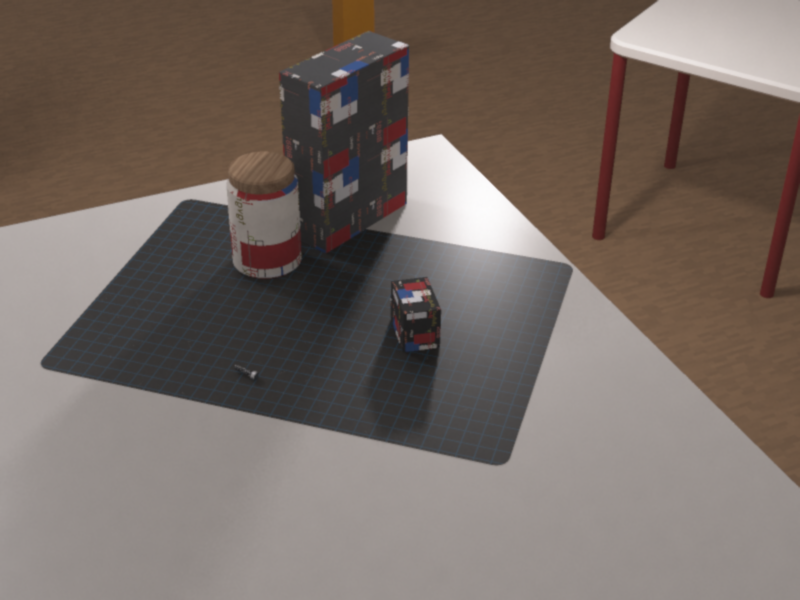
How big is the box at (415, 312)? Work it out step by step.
True size ~ 7.6 cm
Opposite edges: (411, 279), (420, 349)
Size in pixels = sqrt((420 - 411)**2 + (349 - 279)**2) = 71 px
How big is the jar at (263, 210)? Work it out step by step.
True size ~ 14.3 cm
Opposite edges: (260, 152), (267, 278)
Size in pixels = sqrt((267 - 260)**2 + (278 - 152)**2) = 126 px
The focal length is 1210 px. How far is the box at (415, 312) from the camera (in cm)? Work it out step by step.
Distance from the camera = focal length * true size / size in pixels = 1210 * 7.6 / 71 = 129.5 cm
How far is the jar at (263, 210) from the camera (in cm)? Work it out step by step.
Distance from the camera = focal length * true size / size in pixels = 1210 * 14.3 / 126 = 137.3 cm
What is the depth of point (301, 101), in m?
1.331
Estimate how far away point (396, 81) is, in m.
1.402
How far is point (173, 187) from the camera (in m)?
2.785
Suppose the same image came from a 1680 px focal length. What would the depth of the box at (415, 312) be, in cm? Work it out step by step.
Distance from the camera = focal length * true size / size in pixels = 1680 * 7.6 / 71 = 179.8 cm
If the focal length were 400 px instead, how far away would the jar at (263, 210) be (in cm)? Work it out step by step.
Distance from the camera = focal length * true size / size in pixels = 400 * 14.3 / 126 = 45.4 cm
